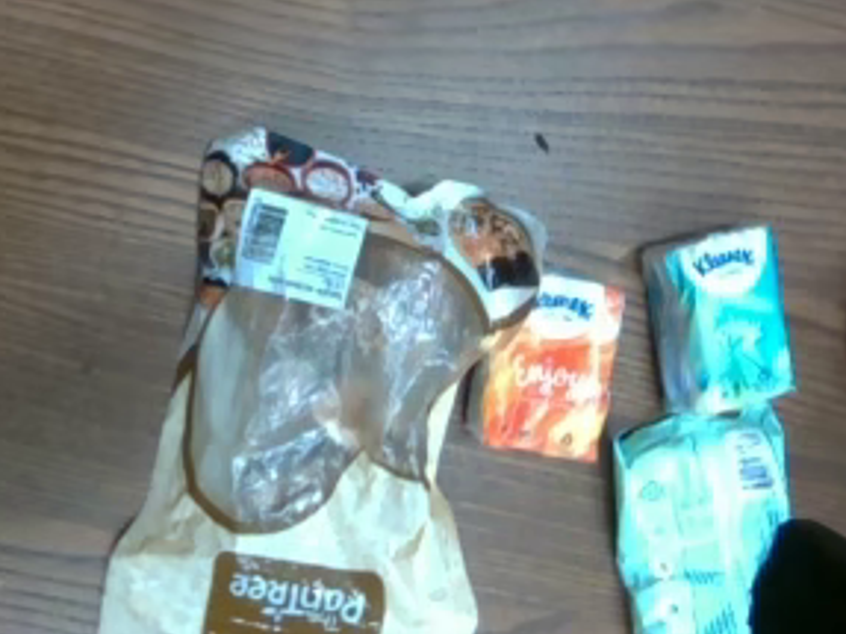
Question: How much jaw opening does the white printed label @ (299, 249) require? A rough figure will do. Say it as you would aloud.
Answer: Five centimetres.

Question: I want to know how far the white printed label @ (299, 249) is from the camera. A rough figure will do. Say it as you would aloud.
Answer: Thirty-eight centimetres.

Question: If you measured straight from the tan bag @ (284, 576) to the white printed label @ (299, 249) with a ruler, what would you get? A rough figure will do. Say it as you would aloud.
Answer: Thirteen centimetres.

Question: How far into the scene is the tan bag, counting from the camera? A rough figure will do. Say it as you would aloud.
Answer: Thirty-seven centimetres.

